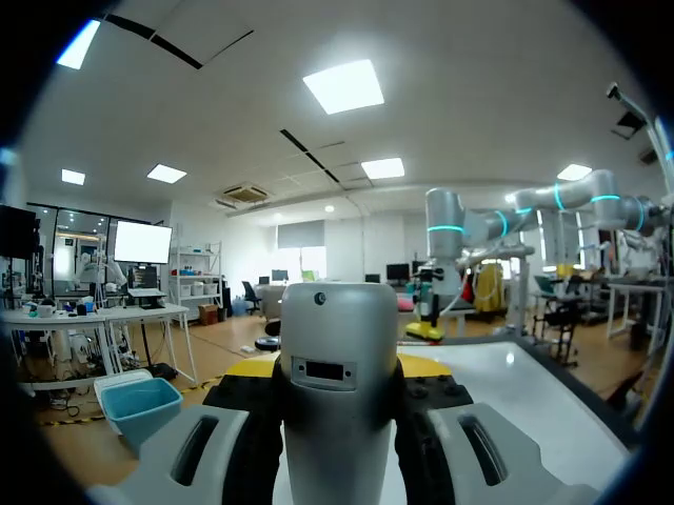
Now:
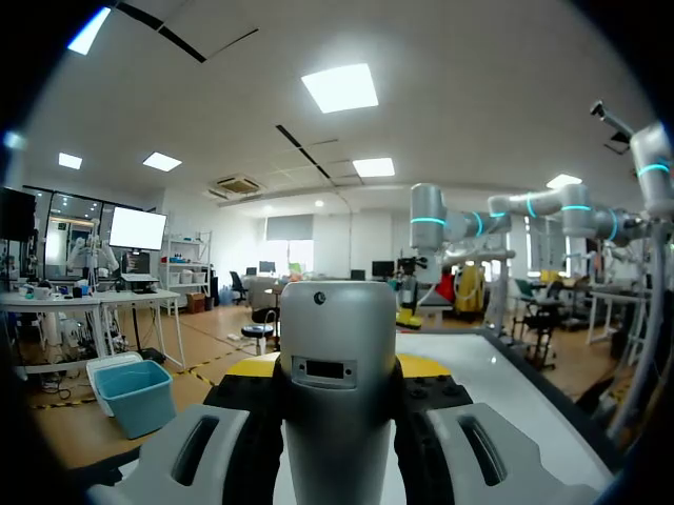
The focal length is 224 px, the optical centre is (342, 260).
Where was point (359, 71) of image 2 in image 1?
[362, 67]
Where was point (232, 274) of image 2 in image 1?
[244, 283]
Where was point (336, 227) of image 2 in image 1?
[348, 232]
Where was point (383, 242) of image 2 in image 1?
[397, 245]
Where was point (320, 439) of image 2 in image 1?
on the gripper
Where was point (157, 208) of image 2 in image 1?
[165, 221]
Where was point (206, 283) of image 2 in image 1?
[219, 294]
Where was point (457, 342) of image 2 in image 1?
[490, 353]
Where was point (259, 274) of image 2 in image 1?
[272, 282]
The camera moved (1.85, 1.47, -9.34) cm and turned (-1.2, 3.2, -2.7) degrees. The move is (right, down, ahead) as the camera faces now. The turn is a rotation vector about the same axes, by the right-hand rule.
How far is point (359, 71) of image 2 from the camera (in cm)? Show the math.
In image 1: (362, 67)
Lens distortion: too large to triangulate
Depth by eye ≈ 133.9 cm
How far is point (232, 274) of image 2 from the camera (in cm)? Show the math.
In image 1: (244, 283)
Lens distortion: too large to triangulate
Depth by eye ≈ 510.5 cm
